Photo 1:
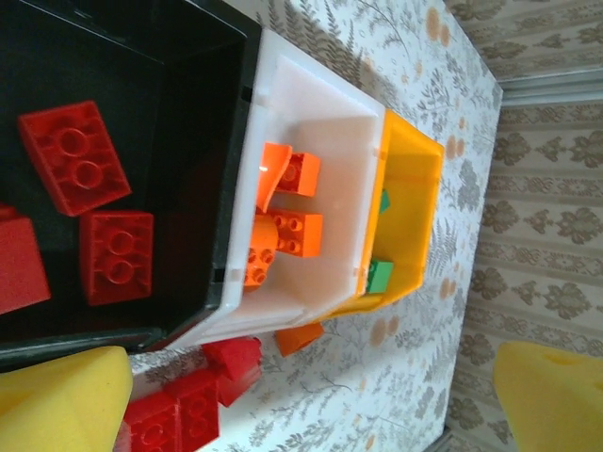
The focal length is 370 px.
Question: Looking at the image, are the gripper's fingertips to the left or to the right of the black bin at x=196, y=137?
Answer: Right

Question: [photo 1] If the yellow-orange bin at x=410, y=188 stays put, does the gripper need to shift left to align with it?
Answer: No

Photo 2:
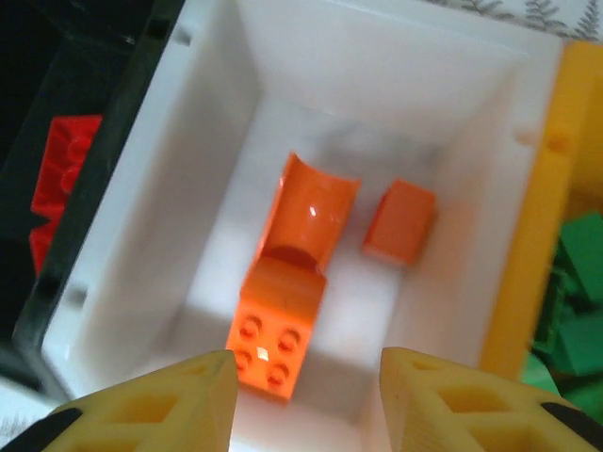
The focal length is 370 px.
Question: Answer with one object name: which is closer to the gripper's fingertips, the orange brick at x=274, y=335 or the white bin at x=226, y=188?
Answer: The orange brick

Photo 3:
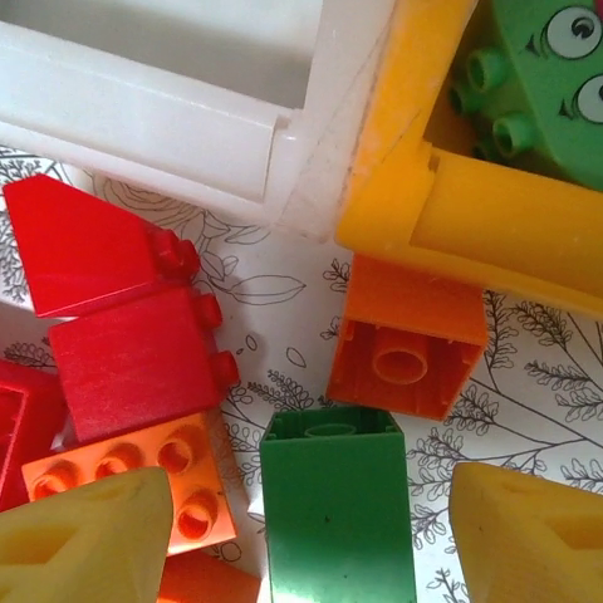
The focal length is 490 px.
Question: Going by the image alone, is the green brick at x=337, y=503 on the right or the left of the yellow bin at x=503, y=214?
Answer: Left

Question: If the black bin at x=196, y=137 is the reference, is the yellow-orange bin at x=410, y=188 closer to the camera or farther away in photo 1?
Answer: Farther

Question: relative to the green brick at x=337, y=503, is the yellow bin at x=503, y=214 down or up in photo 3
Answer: Up

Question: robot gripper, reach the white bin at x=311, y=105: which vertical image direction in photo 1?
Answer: Up

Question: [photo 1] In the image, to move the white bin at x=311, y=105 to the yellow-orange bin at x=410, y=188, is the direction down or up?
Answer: Down

